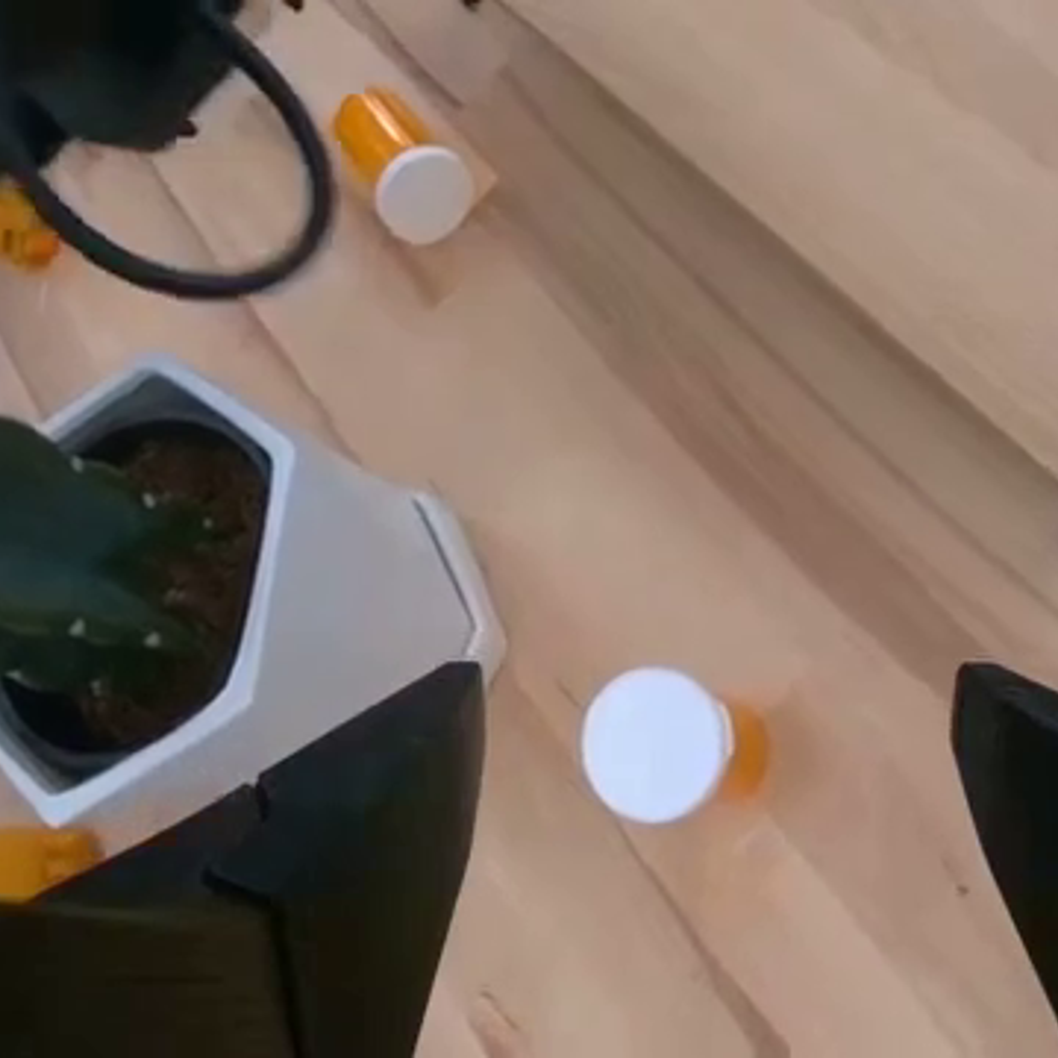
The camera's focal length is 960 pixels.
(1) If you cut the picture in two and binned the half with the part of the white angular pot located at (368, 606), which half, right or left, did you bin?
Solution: Left
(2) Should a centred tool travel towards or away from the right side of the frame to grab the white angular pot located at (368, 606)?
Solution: Away from
